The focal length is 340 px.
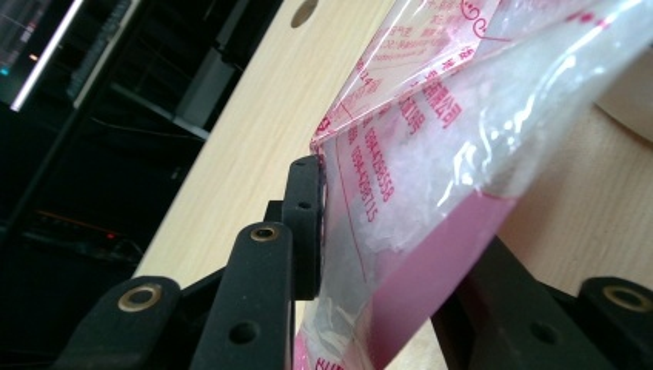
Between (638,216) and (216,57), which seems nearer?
(638,216)

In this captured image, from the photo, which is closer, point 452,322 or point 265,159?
point 452,322

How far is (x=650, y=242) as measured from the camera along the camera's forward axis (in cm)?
12.6

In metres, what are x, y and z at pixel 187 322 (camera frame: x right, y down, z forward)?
(-0.027, 0.027, 0.065)

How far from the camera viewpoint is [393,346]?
0.230 ft

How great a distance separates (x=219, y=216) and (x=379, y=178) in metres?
0.320

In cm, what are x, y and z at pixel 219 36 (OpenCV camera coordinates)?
(-33.8, -47.0, 105.1)

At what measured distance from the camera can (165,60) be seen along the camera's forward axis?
5.086 feet

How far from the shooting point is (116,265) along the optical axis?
64.78 inches

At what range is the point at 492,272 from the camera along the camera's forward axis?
0.066 metres

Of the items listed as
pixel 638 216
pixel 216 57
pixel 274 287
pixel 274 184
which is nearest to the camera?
pixel 274 287

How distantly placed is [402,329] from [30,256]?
175.0 cm

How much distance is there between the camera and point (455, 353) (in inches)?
2.70

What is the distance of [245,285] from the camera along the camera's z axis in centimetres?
6.1

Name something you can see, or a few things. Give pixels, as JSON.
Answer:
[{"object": "bag", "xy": [462, 139]}]

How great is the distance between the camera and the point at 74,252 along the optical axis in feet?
5.165

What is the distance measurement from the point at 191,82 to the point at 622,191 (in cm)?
175.6

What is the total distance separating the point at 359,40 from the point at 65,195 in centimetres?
177.6
